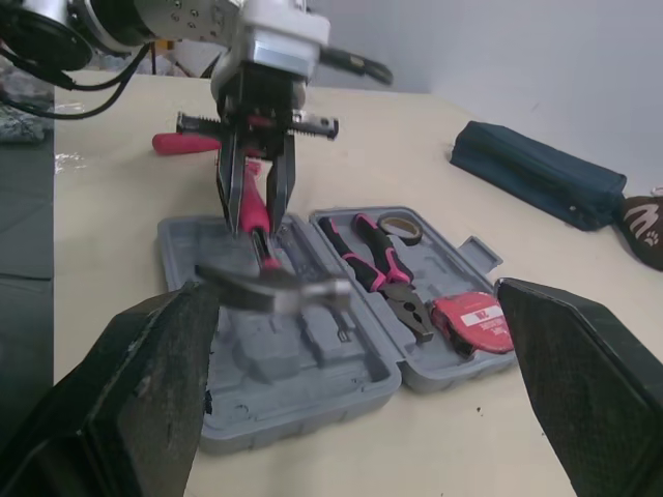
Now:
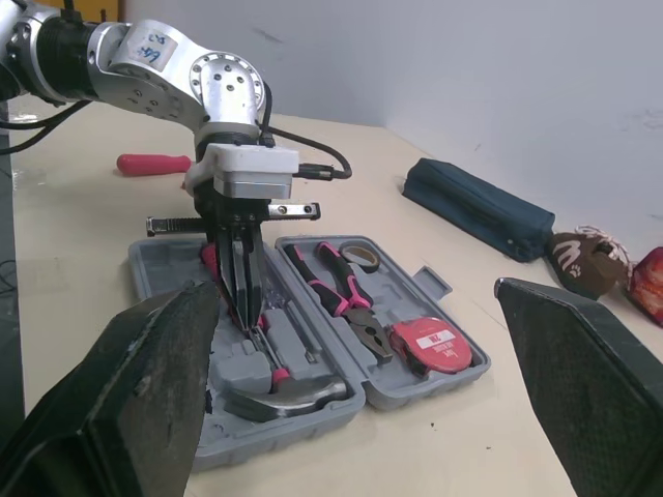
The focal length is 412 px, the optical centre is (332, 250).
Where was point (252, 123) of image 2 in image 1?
moved
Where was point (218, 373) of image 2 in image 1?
[243, 351]
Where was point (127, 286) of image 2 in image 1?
[158, 264]
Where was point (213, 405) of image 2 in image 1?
[238, 385]
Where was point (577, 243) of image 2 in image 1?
[654, 207]
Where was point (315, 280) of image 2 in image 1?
[350, 253]
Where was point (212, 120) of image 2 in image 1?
moved
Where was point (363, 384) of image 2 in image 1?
[399, 364]
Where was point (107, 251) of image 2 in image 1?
[139, 229]
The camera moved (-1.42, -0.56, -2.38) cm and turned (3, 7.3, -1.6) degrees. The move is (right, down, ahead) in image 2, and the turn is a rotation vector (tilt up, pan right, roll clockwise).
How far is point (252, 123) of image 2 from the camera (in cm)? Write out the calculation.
In image 1: it moved, so can't triangulate
Estimated depth ≈ 30.3 cm
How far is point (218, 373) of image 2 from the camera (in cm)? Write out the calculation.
In image 1: (243, 351)
Lens distortion: small
With the camera's turn undone = (243, 351) rotated by (-3, -7.3, 1.6) degrees = (181, 375)
Shift in x = 181 − 218 = -37 px
Pixels from centre = 181 − 332 = -151 px
Depth = (focal length × move right − pixels from centre × move ahead) ÷ shift = (412 × (-1.42) − (-151) × (-2.38)) ÷ (-37) = (-585.04 − 359.38) ÷ (-37) = -944.42 ÷ (-37) = 25.5 cm
